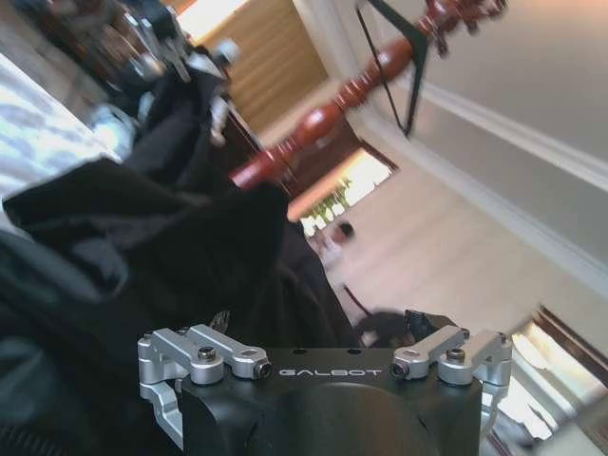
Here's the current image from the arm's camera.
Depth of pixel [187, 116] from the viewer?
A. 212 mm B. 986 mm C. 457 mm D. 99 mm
C
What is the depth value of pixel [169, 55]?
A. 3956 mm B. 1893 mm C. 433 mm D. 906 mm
C
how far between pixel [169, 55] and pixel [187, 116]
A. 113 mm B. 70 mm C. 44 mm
B
